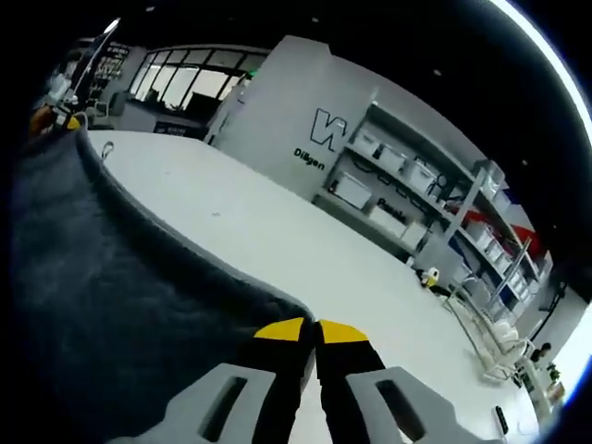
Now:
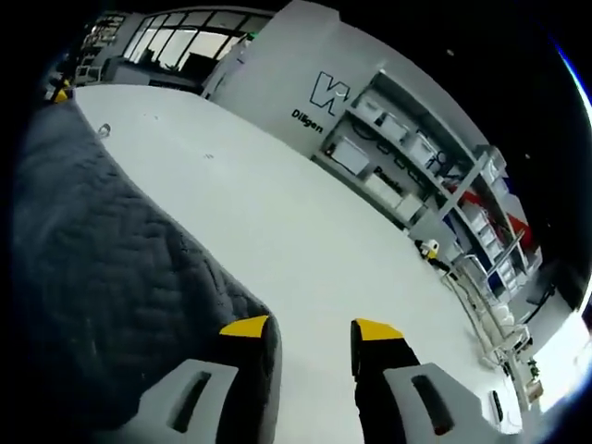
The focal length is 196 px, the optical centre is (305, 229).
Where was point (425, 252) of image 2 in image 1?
[424, 280]
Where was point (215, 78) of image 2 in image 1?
[219, 119]
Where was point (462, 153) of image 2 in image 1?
[461, 173]
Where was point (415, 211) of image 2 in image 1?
[421, 238]
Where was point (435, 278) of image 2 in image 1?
[436, 305]
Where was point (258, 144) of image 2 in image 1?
[260, 194]
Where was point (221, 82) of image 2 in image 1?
[225, 123]
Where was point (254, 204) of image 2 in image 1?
[256, 256]
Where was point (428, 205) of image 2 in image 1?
[433, 230]
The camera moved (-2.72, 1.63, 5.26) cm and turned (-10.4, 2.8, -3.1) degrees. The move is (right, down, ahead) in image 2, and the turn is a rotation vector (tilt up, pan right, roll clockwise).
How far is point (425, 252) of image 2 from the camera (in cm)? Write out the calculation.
Match in image 1: (424, 280)
Lens distortion: too large to triangulate
Depth: about 70.5 cm
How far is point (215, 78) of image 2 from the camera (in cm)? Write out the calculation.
Match in image 1: (219, 119)
Lens distortion: too large to triangulate
Depth: about 166.8 cm
